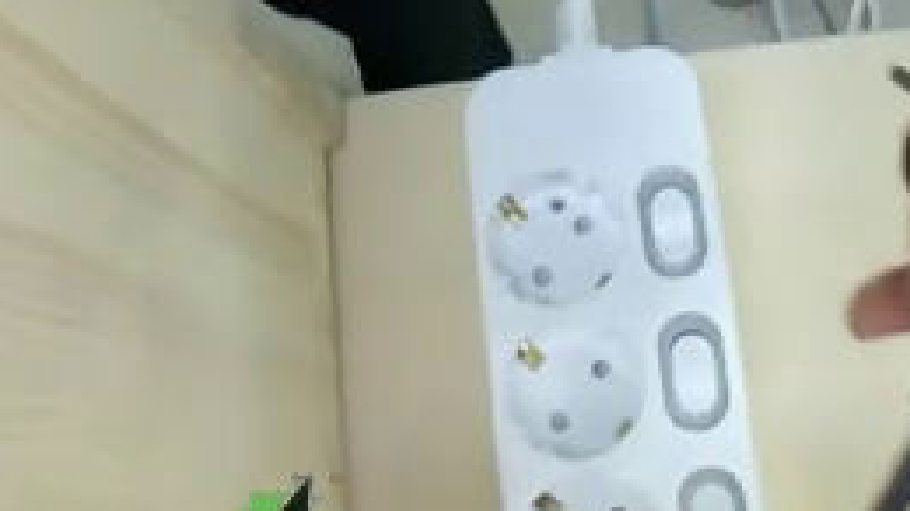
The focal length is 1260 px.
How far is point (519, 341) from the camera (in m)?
0.343
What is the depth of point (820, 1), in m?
1.453
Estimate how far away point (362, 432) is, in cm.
37.5
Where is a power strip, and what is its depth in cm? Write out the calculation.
Pixel: (614, 344)
Edges: (494, 385), (736, 351)
Size in the image = sqrt((736 - 494)**2 + (385 - 351)**2) = 244 px
Actual size ~ 6.7 cm
Depth = focal length * actual size / size in the image = 1260 * 6.7 / 244 = 34.6 cm
